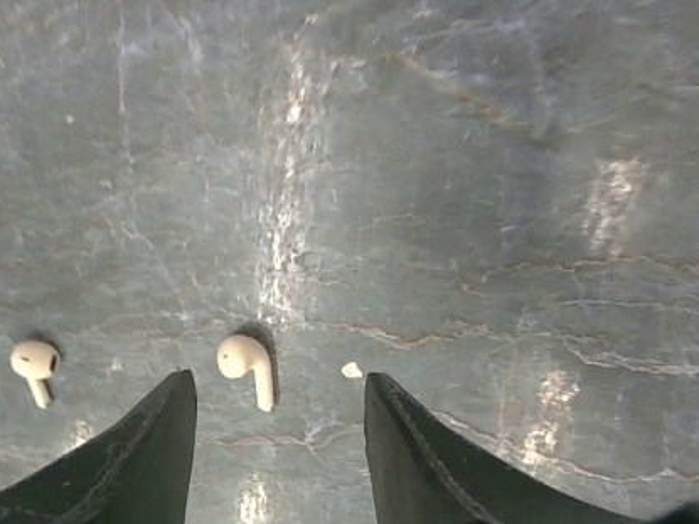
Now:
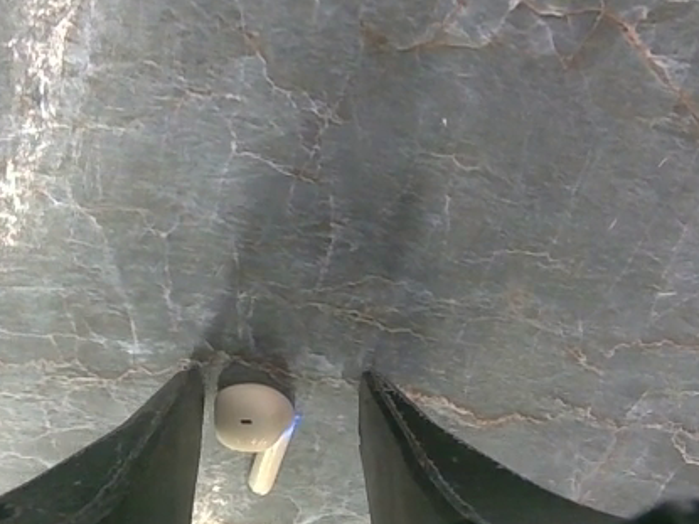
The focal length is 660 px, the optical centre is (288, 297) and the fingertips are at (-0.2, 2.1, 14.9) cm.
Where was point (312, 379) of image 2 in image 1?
[287, 324]
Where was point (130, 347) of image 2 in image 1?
[182, 316]
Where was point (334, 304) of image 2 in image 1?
[287, 271]
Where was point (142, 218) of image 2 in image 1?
[172, 236]
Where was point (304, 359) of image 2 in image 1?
[279, 311]
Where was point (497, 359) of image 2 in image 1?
[403, 295]
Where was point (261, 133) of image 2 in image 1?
[220, 175]
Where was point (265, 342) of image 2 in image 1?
[254, 302]
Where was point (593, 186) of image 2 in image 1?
[423, 162]
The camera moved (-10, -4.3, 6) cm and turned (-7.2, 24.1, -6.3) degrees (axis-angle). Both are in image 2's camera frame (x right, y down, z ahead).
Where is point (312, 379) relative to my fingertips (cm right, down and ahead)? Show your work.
Same point in image 1: (287, 324)
Lens distortion: small
With the camera's turn undone = (287, 324) rotated by (7.2, -24.1, 6.3) degrees = (-7, 222)
Disparity in x = -7 - 312 = -319 px
Pixels from centre = -7 - 288 = -295 px
Depth = (focal length * move right - pixels from centre * move ahead) / disparity = (660 * (-10) - (-295) * 6) / (-319) = (-6600 - (-1770)) / (-319) = -4830 / (-319) = 15.1 cm
Right of the camera = (x - centre x) * depth / focal length = (312 - 288) * 15.1 / 660 = 0.5 cm
Down from the camera = (y - centre y) * depth / focal length = (379 - 297) * 15.1 / 660 = 1.9 cm
From the fingertips = (right, down, depth) - fingertips = (0.5, 1.9, 15.1) - (-0.2, 2.1, 14.9) = (0.7, -0.2, 0.2) cm
If I closed now, would that point be between the fingertips? yes
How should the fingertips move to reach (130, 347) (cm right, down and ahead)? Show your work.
Same point in image 1: (182, 316)
Lens distortion: small
With the camera's turn undone = (182, 316) rotated by (7.2, -24.1, 6.3) degrees = (-143, 196)
Disparity in x = -143 - 130 = -273 px
Pixels from centre = -143 - 288 = -431 px
Depth = (focal length * move right - pixels from centre * move ahead) / disparity = (660 * (-10) - (-431) * 6) / (-273) = (-6600 - (-2586)) / (-273) = -4014 / (-273) = 14.7 cm
Right of the camera = (x - centre x) * depth / focal length = (130 - 288) * 14.7 / 660 = -3.5 cm
Down from the camera = (y - centre y) * depth / focal length = (347 - 297) * 14.7 / 660 = 1.1 cm
From the fingertips = (right, down, depth) - fingertips = (-3.5, 1.1, 14.7) - (-0.2, 2.1, 14.9) = (-3.3, -1.0, -0.2) cm
If I closed now, would that point be between the fingertips? maybe
